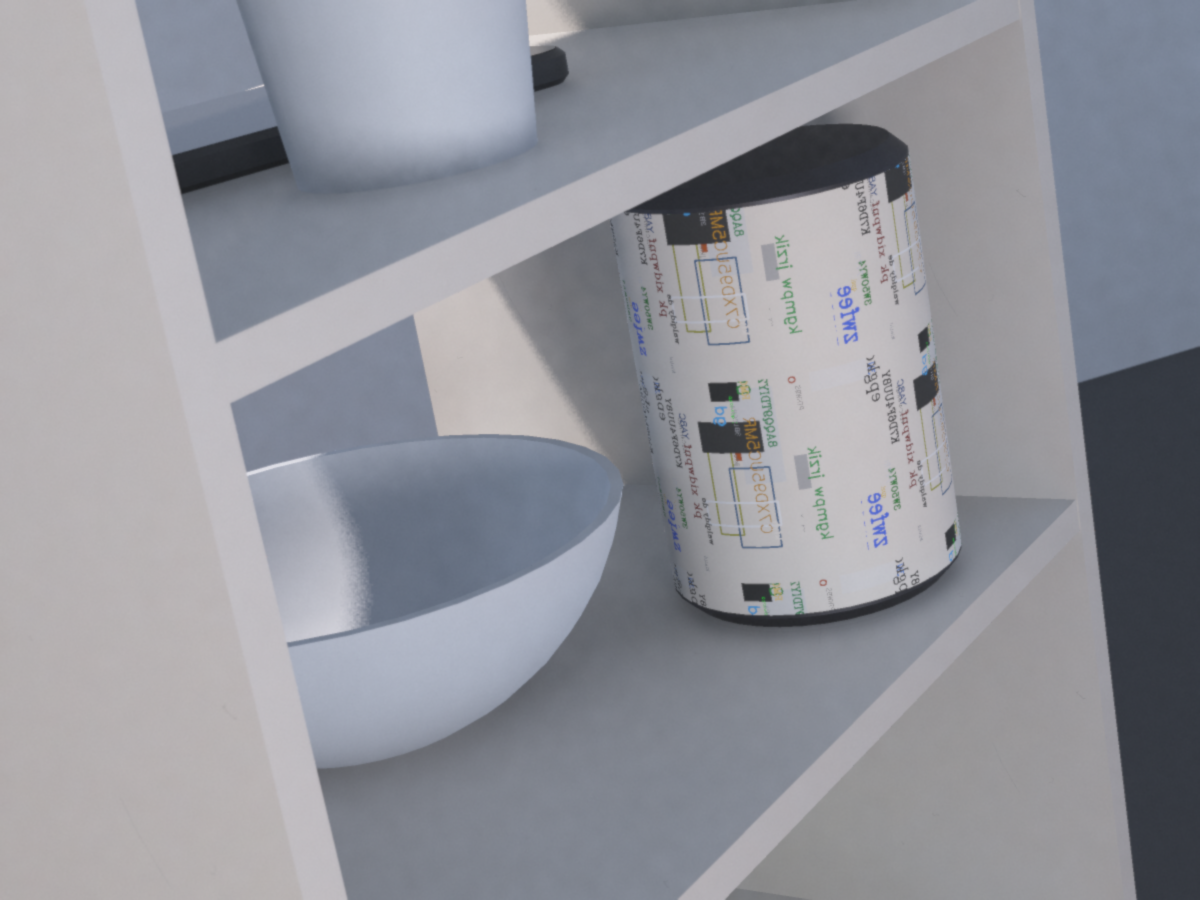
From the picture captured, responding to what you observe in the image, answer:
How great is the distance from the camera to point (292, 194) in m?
0.414

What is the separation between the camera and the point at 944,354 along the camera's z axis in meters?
0.576

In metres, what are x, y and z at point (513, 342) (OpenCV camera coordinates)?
(-0.026, -0.033, 0.654)

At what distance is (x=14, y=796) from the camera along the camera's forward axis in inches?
13.64

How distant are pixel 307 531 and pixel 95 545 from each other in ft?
0.828

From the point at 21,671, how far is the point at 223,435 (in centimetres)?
6.2

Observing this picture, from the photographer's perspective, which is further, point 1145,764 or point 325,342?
point 1145,764

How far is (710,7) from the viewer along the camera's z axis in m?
0.578

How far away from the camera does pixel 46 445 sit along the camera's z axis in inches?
12.30

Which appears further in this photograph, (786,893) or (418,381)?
(418,381)

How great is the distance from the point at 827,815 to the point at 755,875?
0.127 feet

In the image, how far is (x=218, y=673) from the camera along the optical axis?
1.015 ft

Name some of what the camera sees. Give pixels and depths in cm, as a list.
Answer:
- can [792, 380]: 49.7 cm

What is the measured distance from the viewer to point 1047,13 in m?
4.206

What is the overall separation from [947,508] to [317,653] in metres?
0.170

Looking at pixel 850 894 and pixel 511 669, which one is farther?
pixel 850 894

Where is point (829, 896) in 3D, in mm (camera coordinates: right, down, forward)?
(71, 138, 662)

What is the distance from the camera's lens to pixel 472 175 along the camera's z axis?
0.398 metres
